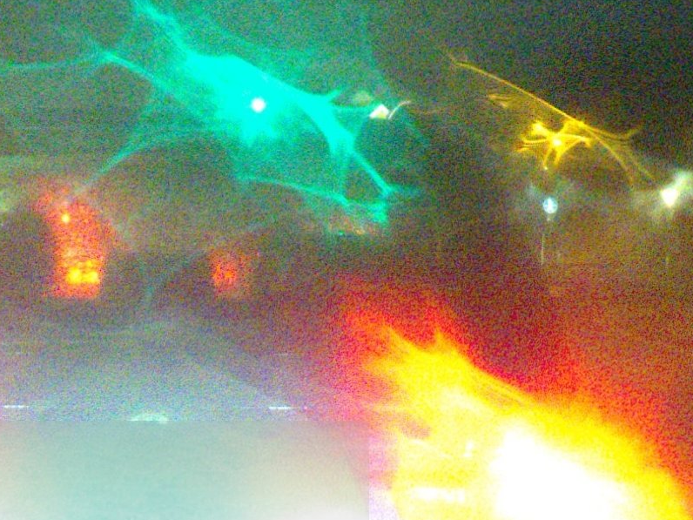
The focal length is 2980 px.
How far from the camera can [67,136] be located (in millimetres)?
5487

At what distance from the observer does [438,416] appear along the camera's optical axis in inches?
209

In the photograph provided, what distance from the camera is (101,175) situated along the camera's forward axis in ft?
18.1

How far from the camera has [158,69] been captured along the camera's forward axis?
5.40 meters

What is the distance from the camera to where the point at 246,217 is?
17.6ft

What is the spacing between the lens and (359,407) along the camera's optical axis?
5332 millimetres

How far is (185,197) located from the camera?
18.1 ft

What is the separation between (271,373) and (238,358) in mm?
67

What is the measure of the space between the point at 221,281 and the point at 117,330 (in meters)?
0.21

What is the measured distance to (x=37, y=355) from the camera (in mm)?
5237

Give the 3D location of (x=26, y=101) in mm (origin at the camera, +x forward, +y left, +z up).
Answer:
(5349, 575, 284)

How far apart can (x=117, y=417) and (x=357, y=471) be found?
436mm

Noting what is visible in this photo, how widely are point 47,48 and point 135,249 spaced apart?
394 mm

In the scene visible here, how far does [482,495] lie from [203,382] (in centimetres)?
54

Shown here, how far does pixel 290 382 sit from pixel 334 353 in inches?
3.8

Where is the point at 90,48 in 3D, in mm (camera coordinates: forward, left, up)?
(5369, 461, 380)

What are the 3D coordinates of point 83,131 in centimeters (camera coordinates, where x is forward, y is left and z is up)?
(557, 49, 24)

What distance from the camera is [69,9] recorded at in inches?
212
